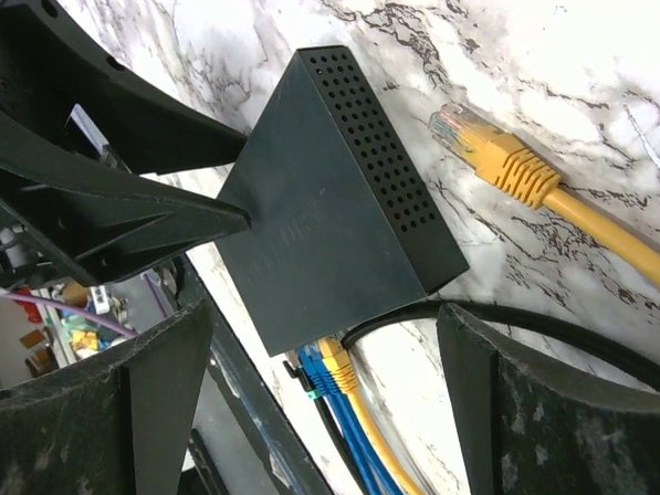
Question: Based on this photo, what's the distance between the surface at (399, 114) and the surface at (156, 433)?
Answer: The distance from the surface at (399, 114) to the surface at (156, 433) is 13 centimetres.

Question: Is it the surface at (128, 188) or the surface at (42, 488) that's farther from the camera?
Answer: Of the pair the surface at (128, 188) and the surface at (42, 488), the one farther out is the surface at (128, 188).

Question: The surface at (131, 347) — depth?
Answer: Seen from the camera, the surface at (131, 347) lies at a depth of 10 centimetres.

Question: quick check: the surface at (156, 433) or the surface at (359, 382) closer to cam?
Answer: Of the two, the surface at (156, 433) and the surface at (359, 382), the one nearest the camera is the surface at (156, 433).

Question: Which lies at a shorter distance from the camera: the surface at (399, 114) or the surface at (253, 70)?
Answer: Looking at the surface at (399, 114) and the surface at (253, 70), the camera sits closer to the surface at (399, 114).

